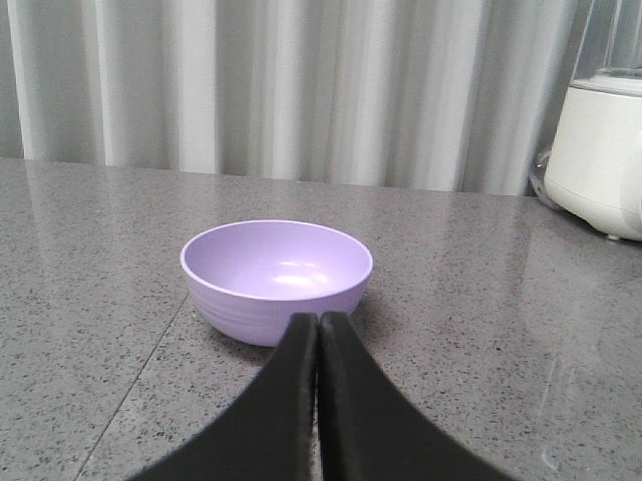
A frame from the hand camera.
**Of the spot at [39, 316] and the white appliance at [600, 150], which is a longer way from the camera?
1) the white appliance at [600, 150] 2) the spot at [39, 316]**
1

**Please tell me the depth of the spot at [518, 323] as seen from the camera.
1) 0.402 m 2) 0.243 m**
1

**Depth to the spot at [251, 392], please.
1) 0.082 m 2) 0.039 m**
1

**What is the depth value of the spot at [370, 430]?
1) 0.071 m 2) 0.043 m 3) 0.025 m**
1

